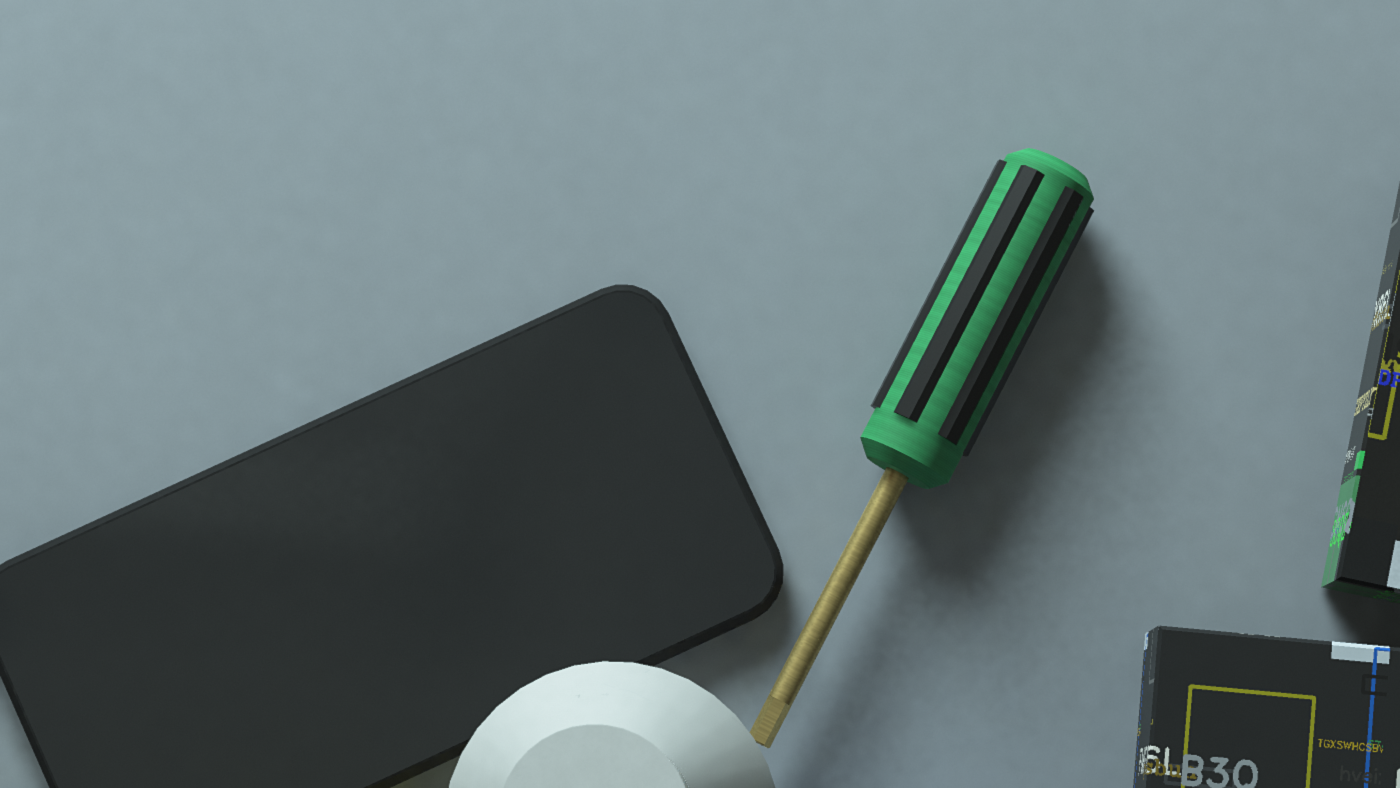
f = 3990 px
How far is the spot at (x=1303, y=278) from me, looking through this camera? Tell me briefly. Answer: Along the camera's viewing axis, the spot at (x=1303, y=278) is 33.7 in out.
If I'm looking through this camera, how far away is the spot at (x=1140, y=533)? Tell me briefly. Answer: Seen from the camera, the spot at (x=1140, y=533) lies at a depth of 33.5 in.
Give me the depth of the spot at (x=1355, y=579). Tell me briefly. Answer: The distance between the lens and the spot at (x=1355, y=579) is 32.5 in.
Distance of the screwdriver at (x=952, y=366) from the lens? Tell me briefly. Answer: Relative to the camera, the screwdriver at (x=952, y=366) sits at a depth of 32.8 in.
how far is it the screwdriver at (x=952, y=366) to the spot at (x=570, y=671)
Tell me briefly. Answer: Going straight from the screwdriver at (x=952, y=366) to the spot at (x=570, y=671) covers 6.2 in.
